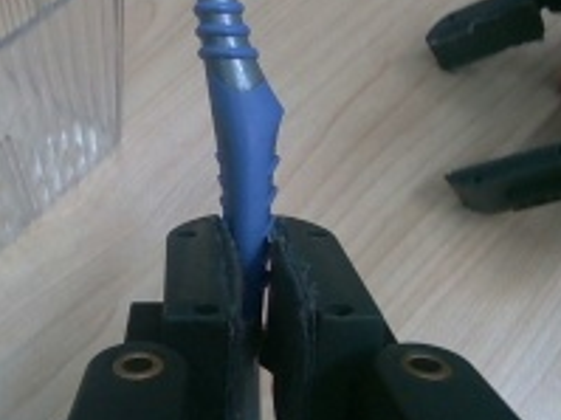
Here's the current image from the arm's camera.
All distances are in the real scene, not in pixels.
(1) What's the spatial distance between point column 35, row 128 and point column 553, row 387?
Solution: About 18.8 cm
(2) Which is nearer to the camera, would you say: point column 80, row 32 or point column 334, row 345?
Solution: Point column 334, row 345
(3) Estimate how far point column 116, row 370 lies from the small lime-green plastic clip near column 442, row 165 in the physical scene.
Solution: I don't see any small lime-green plastic clip in this image.
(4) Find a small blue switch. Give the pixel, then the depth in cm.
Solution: I can't answer that: there isn't a small blue switch in the photo.
